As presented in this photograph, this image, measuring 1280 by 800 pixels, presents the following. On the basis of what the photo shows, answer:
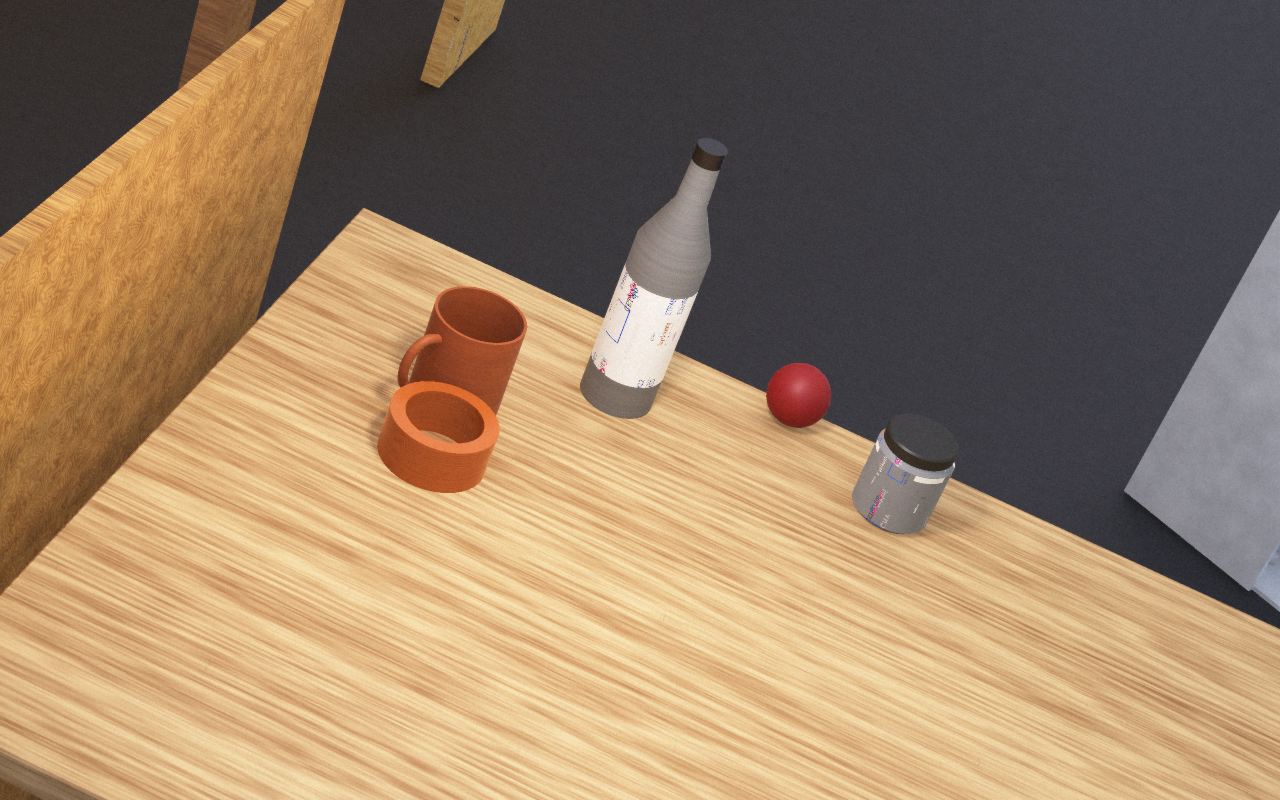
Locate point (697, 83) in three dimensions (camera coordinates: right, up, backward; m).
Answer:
(0.114, 0.630, -4.860)

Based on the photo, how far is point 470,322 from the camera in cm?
237.1

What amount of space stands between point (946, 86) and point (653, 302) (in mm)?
2990

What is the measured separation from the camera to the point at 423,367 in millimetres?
2322

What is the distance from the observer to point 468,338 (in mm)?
2278

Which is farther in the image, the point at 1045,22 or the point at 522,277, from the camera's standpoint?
the point at 1045,22

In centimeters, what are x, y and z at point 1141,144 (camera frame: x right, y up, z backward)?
(108.7, 55.4, -529.3)

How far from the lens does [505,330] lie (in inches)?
92.92

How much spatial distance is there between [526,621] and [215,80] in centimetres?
56.4

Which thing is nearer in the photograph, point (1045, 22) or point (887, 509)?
point (887, 509)

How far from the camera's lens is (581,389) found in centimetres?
244.5

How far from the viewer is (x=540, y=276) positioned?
4117mm

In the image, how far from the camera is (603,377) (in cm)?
241.3

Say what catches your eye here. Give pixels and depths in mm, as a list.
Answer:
- jar (905, 474): 2375 mm
- bottle (654, 295): 2347 mm

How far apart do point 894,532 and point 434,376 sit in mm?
483

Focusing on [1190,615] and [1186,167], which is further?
[1186,167]

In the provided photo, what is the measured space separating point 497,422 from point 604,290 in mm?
1880

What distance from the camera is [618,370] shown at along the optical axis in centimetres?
240.0
